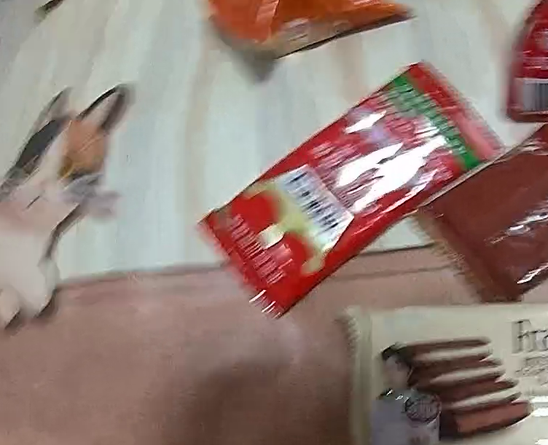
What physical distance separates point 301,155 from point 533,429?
0.14m

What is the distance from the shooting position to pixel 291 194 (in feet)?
0.62

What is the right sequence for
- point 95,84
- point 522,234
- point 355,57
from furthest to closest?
point 95,84
point 355,57
point 522,234

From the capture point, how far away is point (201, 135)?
22.1 cm

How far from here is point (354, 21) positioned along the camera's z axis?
0.709ft

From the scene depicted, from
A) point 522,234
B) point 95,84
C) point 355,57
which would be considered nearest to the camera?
point 522,234

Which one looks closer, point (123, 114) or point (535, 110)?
point (535, 110)

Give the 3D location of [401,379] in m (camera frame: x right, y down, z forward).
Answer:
(0.046, 0.055, 0.149)

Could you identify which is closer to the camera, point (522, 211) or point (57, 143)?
point (522, 211)

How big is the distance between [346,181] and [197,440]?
127 millimetres

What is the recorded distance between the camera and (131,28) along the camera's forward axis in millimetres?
285

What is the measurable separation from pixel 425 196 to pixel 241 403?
0.11 meters

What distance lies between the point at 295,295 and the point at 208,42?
160mm

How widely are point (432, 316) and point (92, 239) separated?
0.17 m

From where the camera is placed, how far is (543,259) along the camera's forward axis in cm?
14.5

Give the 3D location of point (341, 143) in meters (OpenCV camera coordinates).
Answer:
(0.028, -0.034, 0.189)

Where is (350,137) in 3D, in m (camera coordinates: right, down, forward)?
(0.032, -0.037, 0.189)

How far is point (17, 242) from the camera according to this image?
0.24 metres

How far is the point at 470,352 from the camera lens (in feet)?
0.47

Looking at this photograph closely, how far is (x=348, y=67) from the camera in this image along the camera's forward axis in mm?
206

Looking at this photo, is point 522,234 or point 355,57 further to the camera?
point 355,57

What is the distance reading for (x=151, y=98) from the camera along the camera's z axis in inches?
9.63

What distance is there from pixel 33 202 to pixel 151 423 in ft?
0.49
